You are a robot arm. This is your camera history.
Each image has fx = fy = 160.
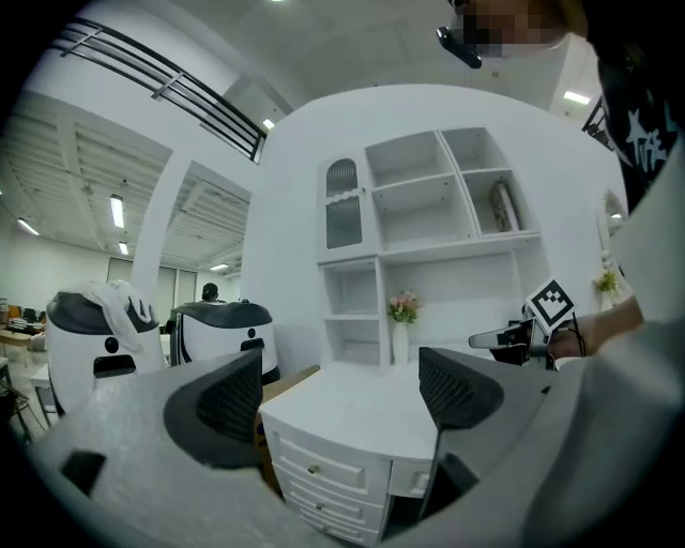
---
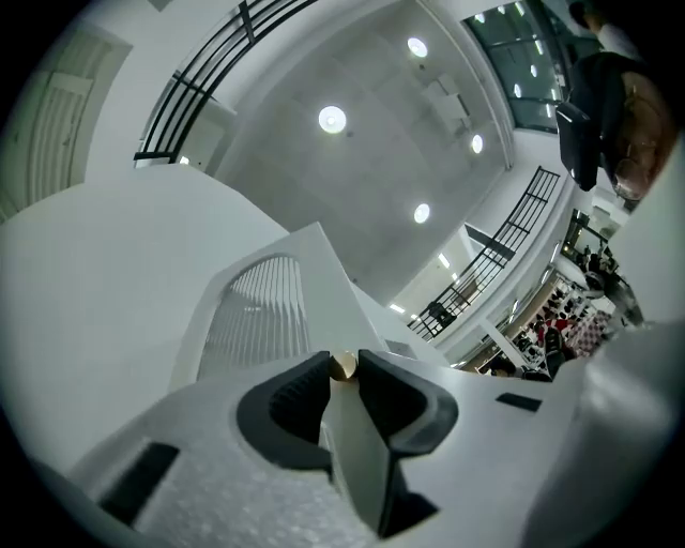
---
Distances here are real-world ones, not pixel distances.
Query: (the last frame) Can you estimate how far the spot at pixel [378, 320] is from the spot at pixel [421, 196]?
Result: I get 174.8 inches.
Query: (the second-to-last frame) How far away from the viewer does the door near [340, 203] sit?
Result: Roughly 30.1 inches.
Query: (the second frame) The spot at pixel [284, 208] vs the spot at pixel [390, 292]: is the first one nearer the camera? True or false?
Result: true
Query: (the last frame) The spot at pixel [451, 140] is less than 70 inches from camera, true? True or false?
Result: false
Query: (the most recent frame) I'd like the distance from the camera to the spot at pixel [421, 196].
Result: Around 170.7 inches.
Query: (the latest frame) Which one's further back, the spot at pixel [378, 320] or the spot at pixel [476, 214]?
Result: The spot at pixel [476, 214] is the more distant one.
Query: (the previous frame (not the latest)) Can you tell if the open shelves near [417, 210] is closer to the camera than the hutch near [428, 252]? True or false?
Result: false
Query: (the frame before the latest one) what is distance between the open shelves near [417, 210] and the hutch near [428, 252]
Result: That's roughly 14.2 inches.
